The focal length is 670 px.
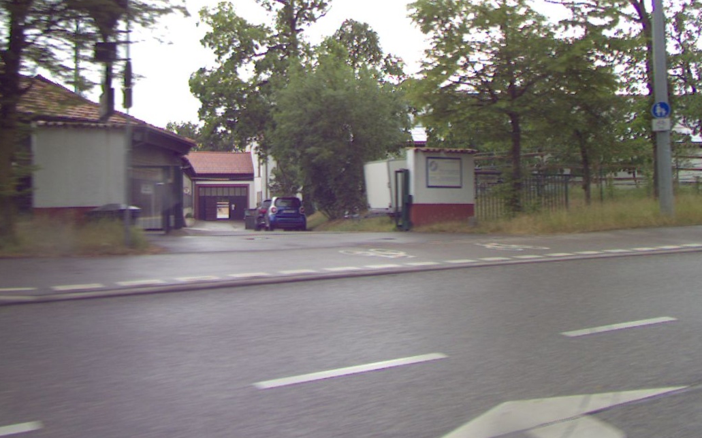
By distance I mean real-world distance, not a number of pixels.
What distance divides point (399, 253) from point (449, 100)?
360 inches

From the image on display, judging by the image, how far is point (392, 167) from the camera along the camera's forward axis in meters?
18.2

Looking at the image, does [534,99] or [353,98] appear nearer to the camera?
[534,99]

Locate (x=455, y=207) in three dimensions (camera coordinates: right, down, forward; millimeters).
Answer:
(2754, -342, 18832)

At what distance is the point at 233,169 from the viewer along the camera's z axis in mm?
73686

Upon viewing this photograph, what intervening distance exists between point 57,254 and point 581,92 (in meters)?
14.6

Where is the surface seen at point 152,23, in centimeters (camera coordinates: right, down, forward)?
(-388, -367, 1252)

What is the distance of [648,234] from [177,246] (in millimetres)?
9112

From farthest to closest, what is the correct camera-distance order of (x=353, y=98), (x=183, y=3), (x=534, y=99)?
(x=353, y=98), (x=534, y=99), (x=183, y=3)

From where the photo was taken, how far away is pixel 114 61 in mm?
11035

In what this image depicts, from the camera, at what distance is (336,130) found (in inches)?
1061

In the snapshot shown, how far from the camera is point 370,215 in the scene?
2247 centimetres

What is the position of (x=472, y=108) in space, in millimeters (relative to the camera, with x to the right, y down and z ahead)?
(3385, -3053, 19579)

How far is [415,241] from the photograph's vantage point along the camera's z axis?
12.4m

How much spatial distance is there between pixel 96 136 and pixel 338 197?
14896 mm

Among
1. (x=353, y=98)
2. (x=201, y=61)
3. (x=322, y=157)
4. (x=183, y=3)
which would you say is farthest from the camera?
(x=201, y=61)

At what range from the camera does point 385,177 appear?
22.1 metres

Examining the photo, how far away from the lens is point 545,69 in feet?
53.6

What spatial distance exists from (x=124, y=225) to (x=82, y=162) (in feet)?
10.4

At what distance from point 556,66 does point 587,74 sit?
1493 millimetres

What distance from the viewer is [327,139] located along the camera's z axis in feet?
82.7

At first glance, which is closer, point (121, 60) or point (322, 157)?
point (121, 60)

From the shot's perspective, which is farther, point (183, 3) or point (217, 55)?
point (217, 55)
